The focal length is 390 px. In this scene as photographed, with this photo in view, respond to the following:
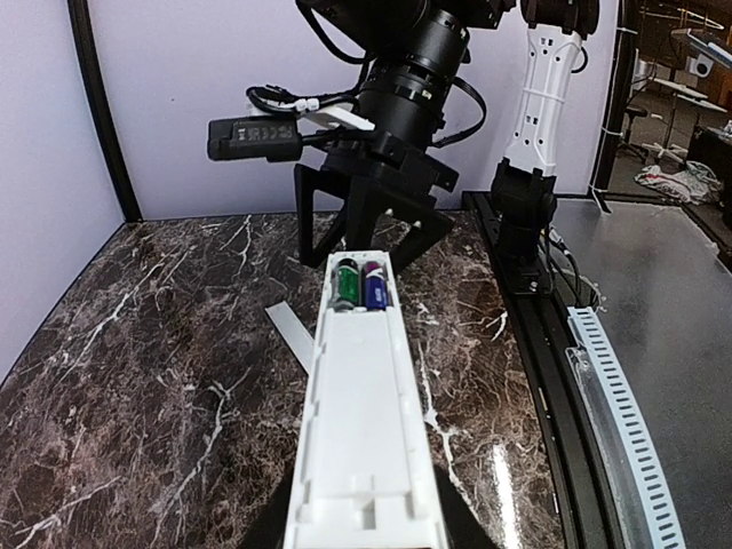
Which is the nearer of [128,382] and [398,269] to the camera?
[398,269]

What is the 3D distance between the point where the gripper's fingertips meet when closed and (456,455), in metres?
0.281

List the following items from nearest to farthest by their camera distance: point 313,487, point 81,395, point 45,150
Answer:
point 313,487
point 81,395
point 45,150

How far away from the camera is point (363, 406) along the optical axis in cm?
9.2

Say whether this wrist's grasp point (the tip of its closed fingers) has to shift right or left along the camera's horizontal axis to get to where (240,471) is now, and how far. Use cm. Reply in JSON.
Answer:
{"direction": "left", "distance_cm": 11.2}

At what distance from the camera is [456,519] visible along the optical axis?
0.071 meters

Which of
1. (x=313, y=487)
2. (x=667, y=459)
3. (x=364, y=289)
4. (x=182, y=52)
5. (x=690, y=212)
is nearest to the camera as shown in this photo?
(x=313, y=487)

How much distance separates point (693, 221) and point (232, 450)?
960mm

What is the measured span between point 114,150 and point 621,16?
1.029 meters

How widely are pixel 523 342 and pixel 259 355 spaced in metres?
0.314

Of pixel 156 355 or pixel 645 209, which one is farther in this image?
pixel 645 209

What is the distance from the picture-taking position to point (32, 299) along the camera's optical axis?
1.639 feet

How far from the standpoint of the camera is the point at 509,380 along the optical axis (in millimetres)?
395

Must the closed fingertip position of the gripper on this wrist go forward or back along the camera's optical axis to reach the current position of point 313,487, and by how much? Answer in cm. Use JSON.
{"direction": "back", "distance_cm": 2.3}

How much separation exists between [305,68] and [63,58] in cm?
47.9

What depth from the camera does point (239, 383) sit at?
41.3 cm

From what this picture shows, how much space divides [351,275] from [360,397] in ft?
0.246

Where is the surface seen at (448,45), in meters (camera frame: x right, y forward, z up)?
(0.061, 0.223, 0.152)

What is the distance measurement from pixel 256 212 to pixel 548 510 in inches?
28.45

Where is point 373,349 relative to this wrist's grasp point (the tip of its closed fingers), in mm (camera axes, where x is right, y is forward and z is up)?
(2, 21, 33)

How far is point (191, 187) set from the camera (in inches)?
30.17

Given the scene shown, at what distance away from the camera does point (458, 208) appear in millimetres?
765

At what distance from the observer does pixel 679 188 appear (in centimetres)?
247.6

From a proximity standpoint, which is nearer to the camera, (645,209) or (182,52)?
(182,52)

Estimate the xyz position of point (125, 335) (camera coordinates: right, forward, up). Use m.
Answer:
(-0.320, 0.475, -0.082)

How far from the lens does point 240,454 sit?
343mm

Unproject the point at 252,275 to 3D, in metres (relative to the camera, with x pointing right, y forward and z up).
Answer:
(-0.154, 0.566, 0.002)
